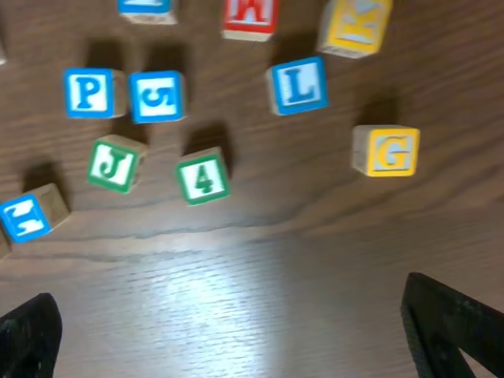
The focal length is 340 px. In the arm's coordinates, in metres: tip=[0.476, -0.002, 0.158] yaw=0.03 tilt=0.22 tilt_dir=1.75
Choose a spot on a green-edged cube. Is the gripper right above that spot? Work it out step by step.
Green-edged cube: at (200, 169)
Going straight down, the gripper lands at: (227, 198)
Offset right in the image ≈ -0.018 m
Offset up in the image ≈ 0.020 m
Image right, in the arm's axes = (cos(yaw), sin(yaw)) = (cos(0.03), sin(0.03)) = (1.000, 0.030)
Image up, in the arm's axes = (-sin(yaw), cos(yaw)) = (-0.030, 1.000)
Move = offset right * image right + offset up * image up = -0.018 * (1.000, 0.030) + 0.020 * (-0.030, 1.000) = (-0.019, 0.019) m
Target = tip + move = (0.476, -0.002) + (-0.019, 0.019) = (0.457, 0.017) m
Distance to move = sqrt((-0.019)^2 + 0.019^2) = 0.027 m
Lined up (within 0.02 m)? 0.027 >= 0.02, so no
